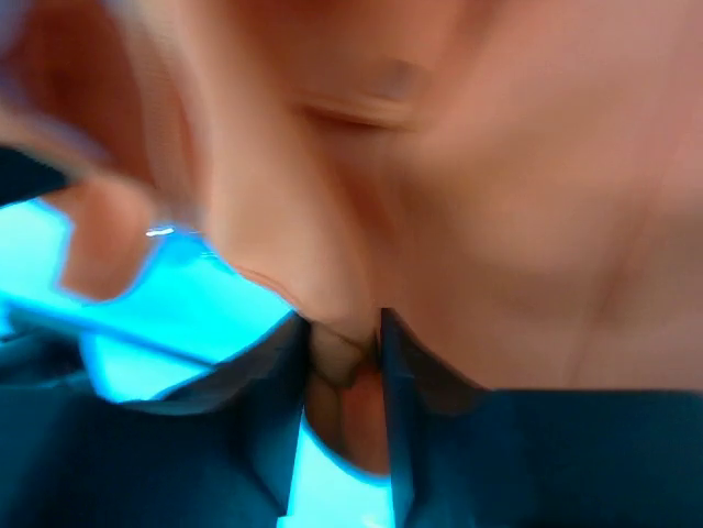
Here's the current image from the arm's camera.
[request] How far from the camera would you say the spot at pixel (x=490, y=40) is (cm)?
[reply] 15.1 cm.
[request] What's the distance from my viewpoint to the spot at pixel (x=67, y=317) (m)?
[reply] 0.437 m.
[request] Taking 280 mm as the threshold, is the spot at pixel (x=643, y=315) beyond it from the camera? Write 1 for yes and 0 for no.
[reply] 0
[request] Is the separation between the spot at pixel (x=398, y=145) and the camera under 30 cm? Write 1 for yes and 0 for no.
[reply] 1
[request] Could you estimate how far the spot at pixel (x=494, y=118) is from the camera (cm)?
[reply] 16.0 cm.
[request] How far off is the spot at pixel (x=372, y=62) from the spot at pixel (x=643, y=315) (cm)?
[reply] 14.1 cm.
